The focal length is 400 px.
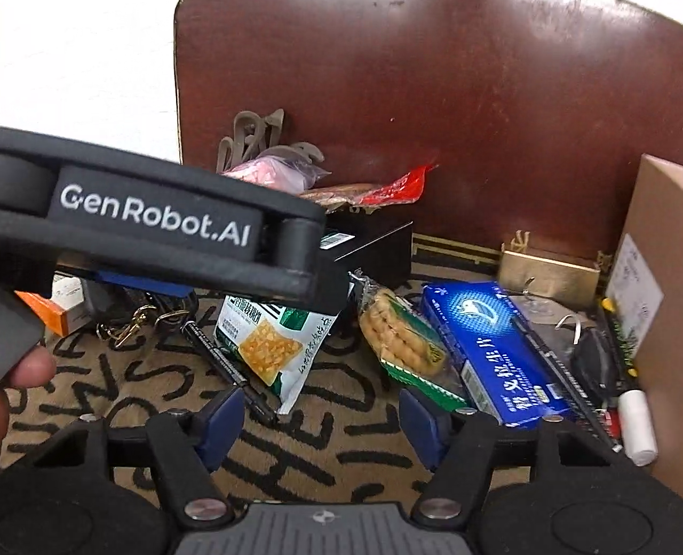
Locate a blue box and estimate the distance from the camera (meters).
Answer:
(494, 352), 0.196 meters

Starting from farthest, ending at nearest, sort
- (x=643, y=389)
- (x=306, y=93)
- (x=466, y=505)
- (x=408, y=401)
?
(x=306, y=93) → (x=643, y=389) → (x=408, y=401) → (x=466, y=505)

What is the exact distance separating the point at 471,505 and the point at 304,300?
0.157 feet

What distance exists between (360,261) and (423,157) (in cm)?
11.7

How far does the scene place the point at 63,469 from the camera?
0.06 m

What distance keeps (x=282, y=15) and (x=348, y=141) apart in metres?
0.12

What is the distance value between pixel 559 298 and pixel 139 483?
0.973 ft

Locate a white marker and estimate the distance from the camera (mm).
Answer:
[636, 424], 155 mm

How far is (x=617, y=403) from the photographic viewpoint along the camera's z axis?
0.567ft

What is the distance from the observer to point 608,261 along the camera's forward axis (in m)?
0.27

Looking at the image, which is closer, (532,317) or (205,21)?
(532,317)

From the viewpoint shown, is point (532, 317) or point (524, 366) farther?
point (532, 317)

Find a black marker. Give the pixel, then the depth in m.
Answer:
(228, 365), 0.205 m

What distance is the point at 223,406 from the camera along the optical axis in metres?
0.10

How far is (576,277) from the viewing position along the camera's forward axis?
26.4 cm

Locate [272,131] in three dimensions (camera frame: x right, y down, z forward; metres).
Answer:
(-0.054, -0.119, 0.304)

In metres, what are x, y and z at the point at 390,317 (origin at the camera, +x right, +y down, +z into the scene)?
(0.023, 0.019, 0.187)

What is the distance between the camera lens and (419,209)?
0.31 m

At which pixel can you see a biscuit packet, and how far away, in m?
(401, 341), 0.184 m

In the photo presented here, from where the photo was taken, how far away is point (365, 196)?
0.766 feet

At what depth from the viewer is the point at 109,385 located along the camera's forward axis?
0.19m
